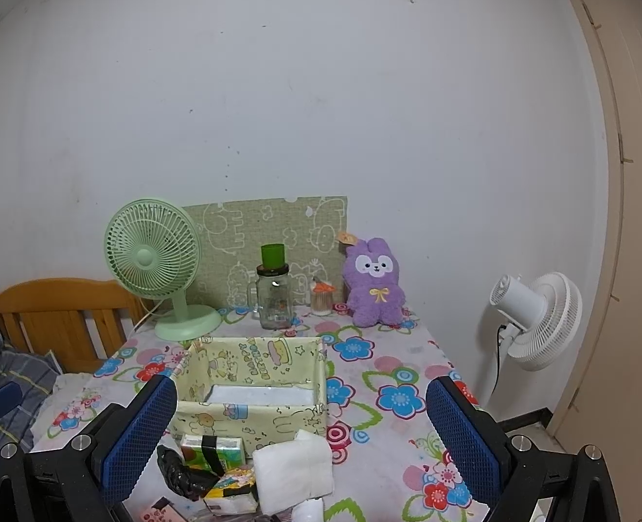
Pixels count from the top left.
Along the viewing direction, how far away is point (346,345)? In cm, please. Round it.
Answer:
Depth: 59 cm.
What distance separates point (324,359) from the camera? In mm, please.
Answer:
The camera is 383 mm from point (324,359).
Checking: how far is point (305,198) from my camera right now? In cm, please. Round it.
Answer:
Approximately 75 cm.
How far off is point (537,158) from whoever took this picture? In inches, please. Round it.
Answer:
The depth is 29 in.
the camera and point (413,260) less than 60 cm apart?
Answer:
No.
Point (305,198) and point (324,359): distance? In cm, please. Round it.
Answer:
Best guess: 47 cm.
